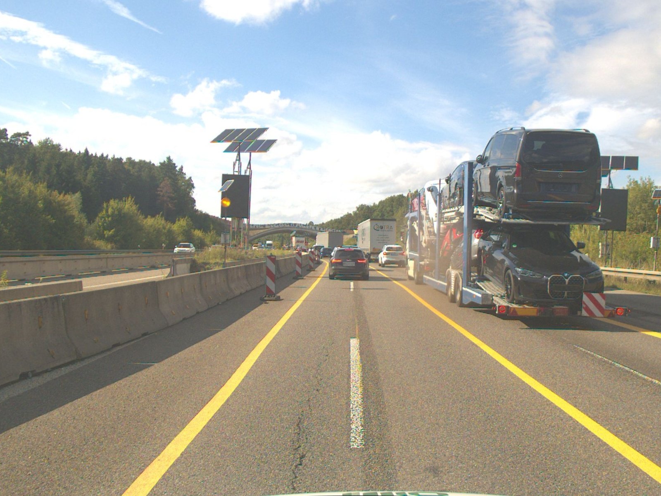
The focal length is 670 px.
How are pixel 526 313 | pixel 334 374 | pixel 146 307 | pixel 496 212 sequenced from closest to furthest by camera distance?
pixel 334 374 < pixel 146 307 < pixel 526 313 < pixel 496 212

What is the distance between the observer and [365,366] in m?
8.50

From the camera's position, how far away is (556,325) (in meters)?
13.0

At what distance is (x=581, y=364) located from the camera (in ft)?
28.3

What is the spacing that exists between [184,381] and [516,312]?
7082 mm

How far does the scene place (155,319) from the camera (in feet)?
38.5

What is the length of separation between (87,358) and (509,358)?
225 inches

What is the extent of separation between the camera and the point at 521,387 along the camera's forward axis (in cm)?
718

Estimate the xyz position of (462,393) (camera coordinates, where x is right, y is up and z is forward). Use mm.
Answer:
(1382, -1454, 6960)

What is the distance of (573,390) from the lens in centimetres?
718

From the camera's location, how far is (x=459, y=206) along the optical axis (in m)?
18.4

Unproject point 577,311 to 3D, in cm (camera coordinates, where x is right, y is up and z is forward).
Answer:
(470, -116, 1250)

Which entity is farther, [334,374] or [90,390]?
[334,374]

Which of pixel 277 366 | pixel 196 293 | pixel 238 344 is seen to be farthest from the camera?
pixel 196 293

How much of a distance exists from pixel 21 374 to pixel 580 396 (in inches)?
238

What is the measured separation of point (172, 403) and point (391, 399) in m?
2.12

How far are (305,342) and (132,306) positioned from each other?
286cm

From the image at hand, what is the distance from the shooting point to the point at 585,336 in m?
11.7

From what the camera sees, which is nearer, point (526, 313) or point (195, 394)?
point (195, 394)

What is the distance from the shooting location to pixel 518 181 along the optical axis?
13.0 m

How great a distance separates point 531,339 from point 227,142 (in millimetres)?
25008

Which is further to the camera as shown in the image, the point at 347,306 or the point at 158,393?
the point at 347,306

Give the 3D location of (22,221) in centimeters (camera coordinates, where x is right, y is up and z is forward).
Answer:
(-2512, 208, 5575)
